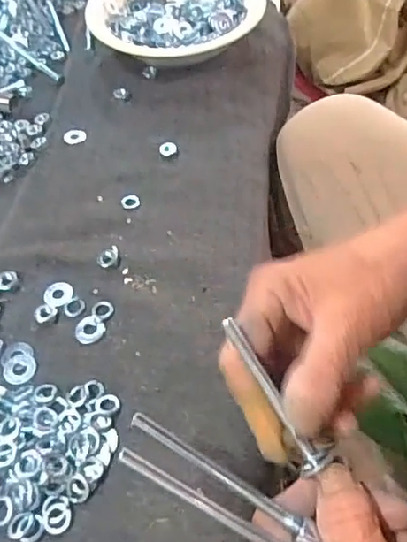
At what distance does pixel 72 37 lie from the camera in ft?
1.945

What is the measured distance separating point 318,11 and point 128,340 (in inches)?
20.35

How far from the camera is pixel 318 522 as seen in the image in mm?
242

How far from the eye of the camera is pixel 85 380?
33.7cm

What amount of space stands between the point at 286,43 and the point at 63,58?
0.237 metres

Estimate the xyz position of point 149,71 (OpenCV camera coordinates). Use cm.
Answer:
(-5.2, -19.8, 53.3)

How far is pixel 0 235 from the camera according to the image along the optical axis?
410 millimetres

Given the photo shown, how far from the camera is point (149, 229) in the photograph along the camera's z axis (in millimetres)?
407

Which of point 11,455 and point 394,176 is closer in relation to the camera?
point 11,455

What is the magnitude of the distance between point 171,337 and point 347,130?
0.837 ft

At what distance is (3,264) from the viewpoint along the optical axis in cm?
38.9

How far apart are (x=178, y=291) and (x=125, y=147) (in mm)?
159

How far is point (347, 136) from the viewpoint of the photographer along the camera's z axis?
0.474 m

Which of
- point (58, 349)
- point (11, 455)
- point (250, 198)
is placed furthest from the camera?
point (250, 198)

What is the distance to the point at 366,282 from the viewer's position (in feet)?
0.847

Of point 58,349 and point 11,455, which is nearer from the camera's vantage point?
point 11,455

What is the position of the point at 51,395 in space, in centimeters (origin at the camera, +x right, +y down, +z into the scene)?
(-8.7, 7.0, 33.0)

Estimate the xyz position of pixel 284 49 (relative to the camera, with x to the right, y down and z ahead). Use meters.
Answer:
(0.086, -0.238, 0.571)

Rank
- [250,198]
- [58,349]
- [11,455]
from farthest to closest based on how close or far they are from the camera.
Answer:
[250,198] → [58,349] → [11,455]

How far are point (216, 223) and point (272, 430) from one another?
7.19 inches

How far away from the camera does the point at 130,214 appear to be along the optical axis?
0.418 m

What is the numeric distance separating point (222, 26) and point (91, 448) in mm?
408
